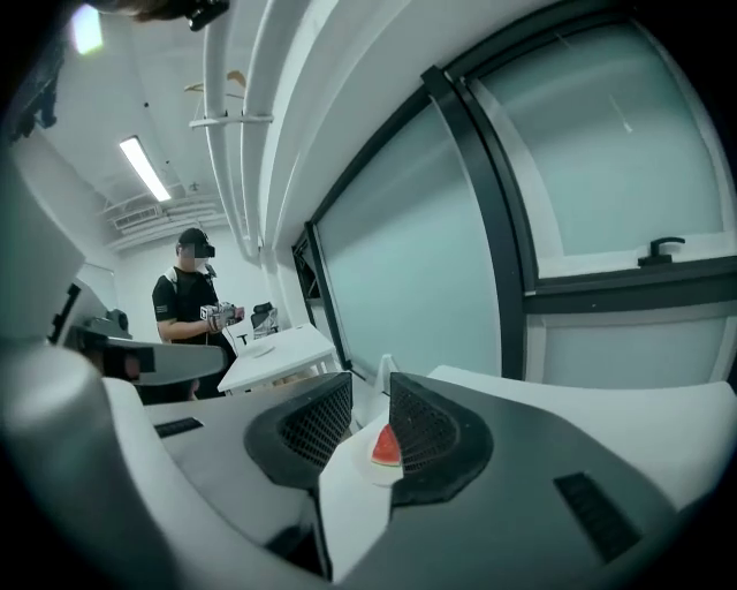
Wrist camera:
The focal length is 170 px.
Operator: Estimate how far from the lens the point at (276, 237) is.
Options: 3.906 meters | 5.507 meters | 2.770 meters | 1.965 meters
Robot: 1.965 meters
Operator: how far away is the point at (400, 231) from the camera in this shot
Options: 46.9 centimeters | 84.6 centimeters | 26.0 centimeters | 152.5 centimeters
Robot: 84.6 centimeters
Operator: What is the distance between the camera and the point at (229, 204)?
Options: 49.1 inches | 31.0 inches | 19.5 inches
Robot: 49.1 inches
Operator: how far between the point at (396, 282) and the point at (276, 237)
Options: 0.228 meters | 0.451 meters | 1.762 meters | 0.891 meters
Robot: 1.762 meters
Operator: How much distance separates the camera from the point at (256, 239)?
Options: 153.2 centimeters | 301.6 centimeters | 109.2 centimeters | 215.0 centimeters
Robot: 215.0 centimeters
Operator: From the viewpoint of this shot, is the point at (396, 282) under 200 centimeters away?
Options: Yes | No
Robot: Yes
